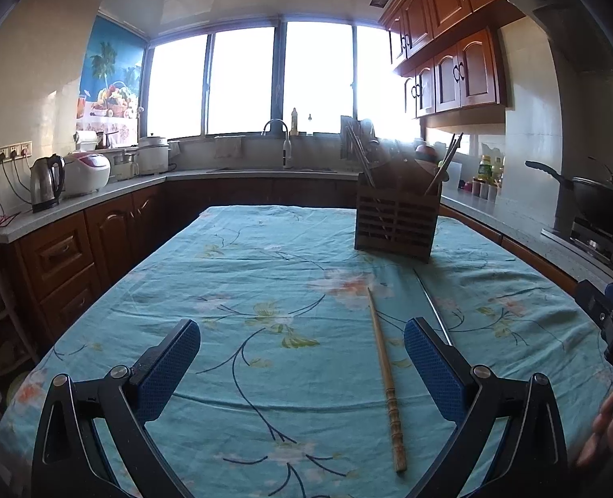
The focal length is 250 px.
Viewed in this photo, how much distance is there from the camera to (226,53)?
166.5 cm

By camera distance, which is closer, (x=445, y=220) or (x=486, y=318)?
(x=486, y=318)

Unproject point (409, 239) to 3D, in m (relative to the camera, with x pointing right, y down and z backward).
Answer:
(0.179, -0.016, -0.408)

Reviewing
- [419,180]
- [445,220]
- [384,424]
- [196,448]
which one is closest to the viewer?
[196,448]

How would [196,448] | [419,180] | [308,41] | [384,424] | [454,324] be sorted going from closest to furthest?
[196,448]
[384,424]
[454,324]
[419,180]
[308,41]

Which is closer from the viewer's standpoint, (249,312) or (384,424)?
(384,424)

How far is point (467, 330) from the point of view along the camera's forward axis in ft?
0.753

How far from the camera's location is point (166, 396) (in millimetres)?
68

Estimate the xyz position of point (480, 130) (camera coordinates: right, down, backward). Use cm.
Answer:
(111.6, -75.2, -116.1)

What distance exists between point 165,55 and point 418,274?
2.769m

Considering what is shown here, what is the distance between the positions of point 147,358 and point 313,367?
15.1cm

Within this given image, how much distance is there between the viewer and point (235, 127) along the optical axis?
193.8 centimetres

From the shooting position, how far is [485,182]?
97.5 centimetres

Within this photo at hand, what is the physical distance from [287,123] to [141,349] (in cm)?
206.3

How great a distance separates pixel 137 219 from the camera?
1.103m

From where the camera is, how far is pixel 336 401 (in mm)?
159

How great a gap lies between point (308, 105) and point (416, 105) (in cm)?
90.2

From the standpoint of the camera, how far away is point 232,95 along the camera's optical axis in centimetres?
183.0

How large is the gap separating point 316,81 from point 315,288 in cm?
211.1

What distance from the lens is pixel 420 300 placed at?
0.291m

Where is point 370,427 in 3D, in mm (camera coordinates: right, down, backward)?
(45, 123, -136)

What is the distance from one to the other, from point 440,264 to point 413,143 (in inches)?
70.50

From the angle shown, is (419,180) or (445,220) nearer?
(419,180)
